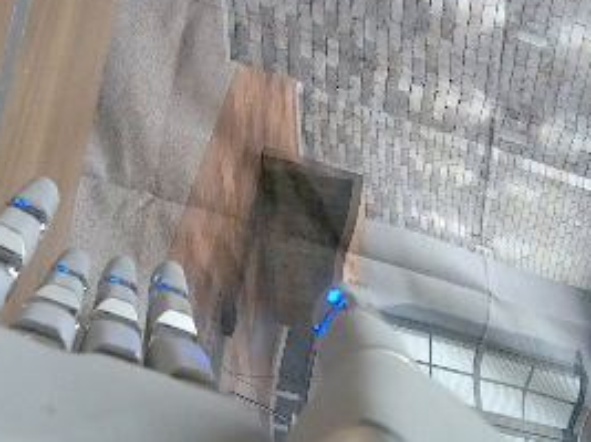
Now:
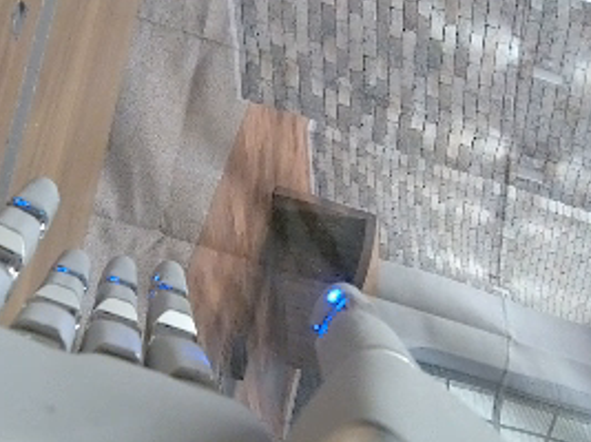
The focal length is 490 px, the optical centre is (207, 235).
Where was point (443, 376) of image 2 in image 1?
[427, 332]
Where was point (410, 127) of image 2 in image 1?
[397, 89]
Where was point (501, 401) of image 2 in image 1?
[481, 354]
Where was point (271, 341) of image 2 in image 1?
[259, 299]
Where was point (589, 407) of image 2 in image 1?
[566, 360]
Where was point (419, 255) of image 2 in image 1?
[404, 215]
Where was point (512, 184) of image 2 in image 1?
[496, 146]
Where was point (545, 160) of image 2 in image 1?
[528, 122]
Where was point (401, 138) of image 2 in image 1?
[388, 100]
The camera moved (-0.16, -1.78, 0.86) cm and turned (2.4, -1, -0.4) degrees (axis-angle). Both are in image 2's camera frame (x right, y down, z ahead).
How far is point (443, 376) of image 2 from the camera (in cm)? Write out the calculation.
In image 1: (427, 332)
Lens distortion: small, but non-square pixels can throw off triangulation
Estimated depth ≈ 55.7 cm
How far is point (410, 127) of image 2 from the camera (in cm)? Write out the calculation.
In image 1: (397, 89)
Lens distortion: small, but non-square pixels can throw off triangulation
Estimated depth ≈ 59.8 cm
